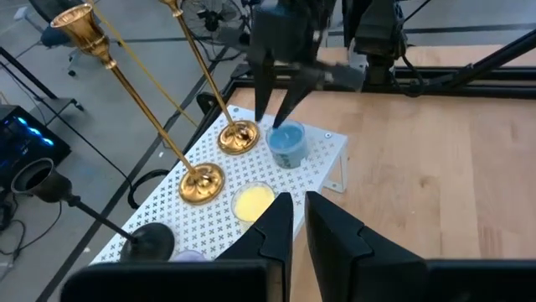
[request] Tool tip moves 13 centimeters along its heading. Still short of the shiny brass candle stick holder at (202,181) afterwards?
[reply] Yep
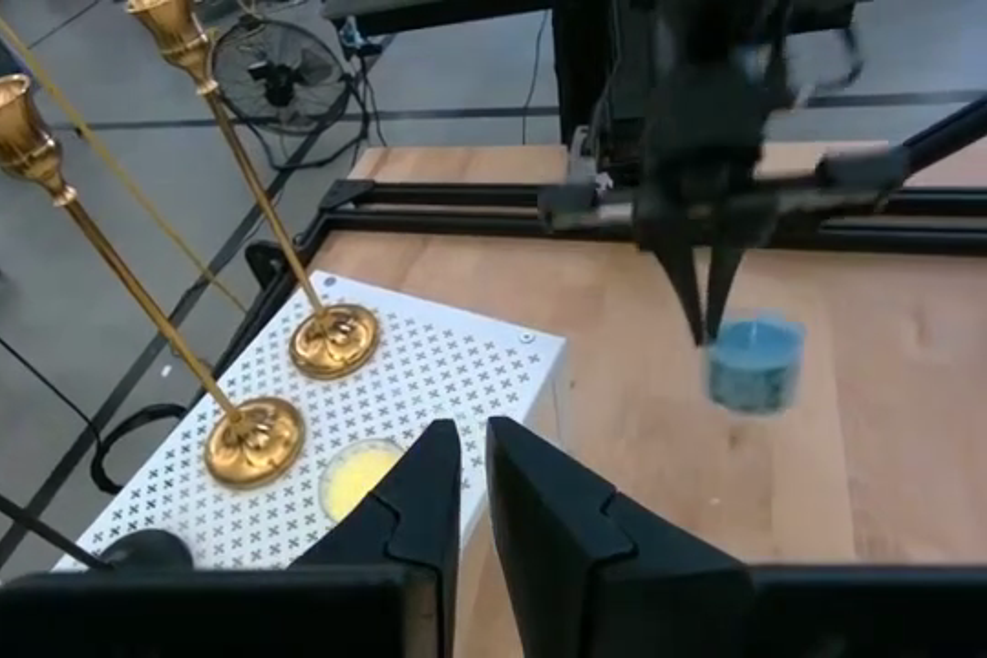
[request] Tool tip moves 60 centimeters along its heading. Still short of the brass candle stick holder at (256,432) afterwards?
[reply] Nope
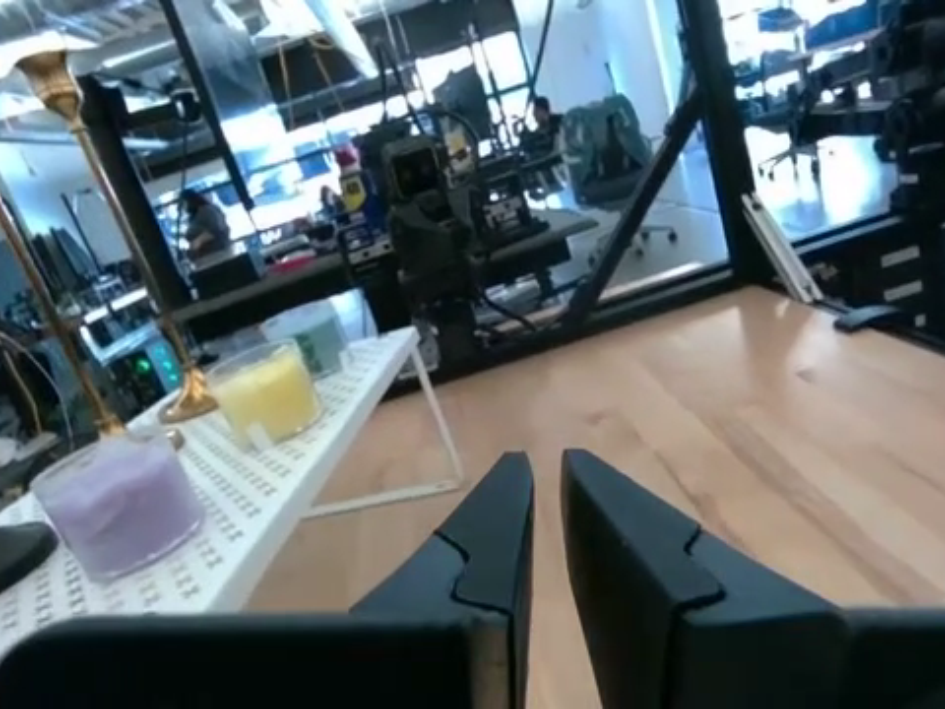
[request] Tool tip moves 25 centimeters along its heading. Still short of the shiny brass candle stick holder at (52,81) afterwards?
[reply] Yep
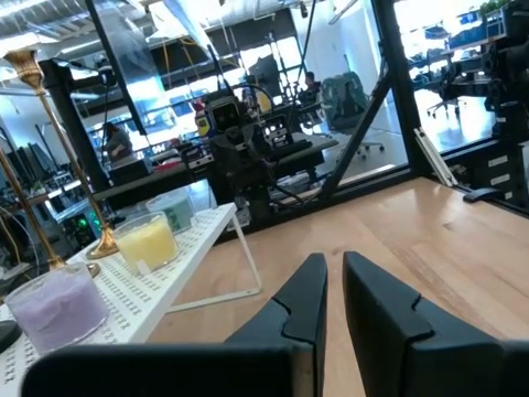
[request] Tool tip moves 49 centimeters along its heading. Still short of the brass candle stick holder at (21,58) afterwards?
[reply] Nope
